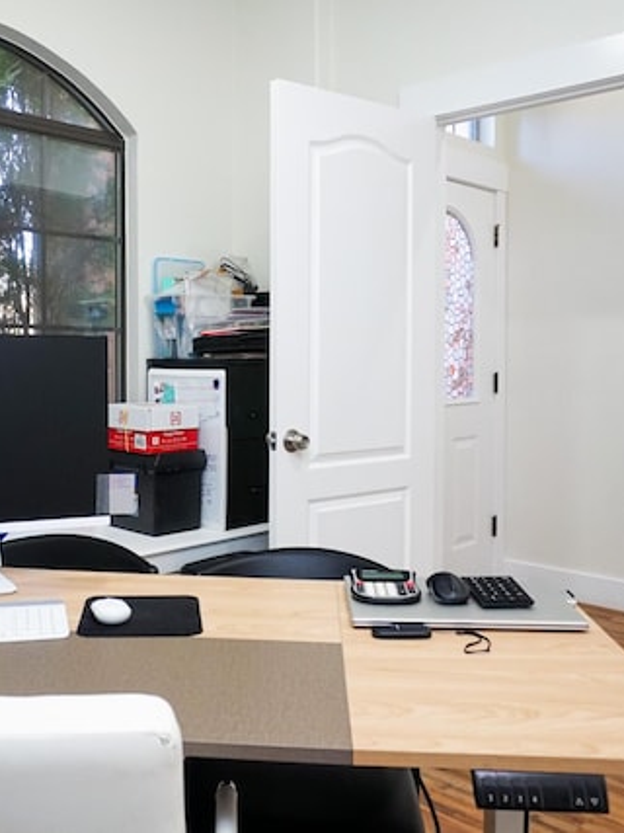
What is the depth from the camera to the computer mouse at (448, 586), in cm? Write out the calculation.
Opposite edges: (427, 588), (469, 588)
True span across the view ≈ 8.1 cm
Span in the image = 469 - 427 = 42 px
Focal length ≈ 810 px
Depth = focal length · true span / span in the image = 810 · 8.1 / 42 = 156.2 cm
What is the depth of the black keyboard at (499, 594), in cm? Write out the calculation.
Opposite edges: (464, 577), (534, 604)
True span across the view ≈ 14.2 cm
Span in the image = √((534 - 464)² + (604 - 577)²) = 75 px
Depth = focal length · true span / span in the image = 810 · 14.2 / 75 = 153.4 cm
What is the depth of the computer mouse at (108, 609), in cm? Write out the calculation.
Opposite edges: (89, 610), (132, 610)
True span across the view ≈ 7.4 cm
Span in the image = 132 - 89 = 43 px
Depth = focal length · true span / span in the image = 810 · 7.4 / 43 = 139.4 cm
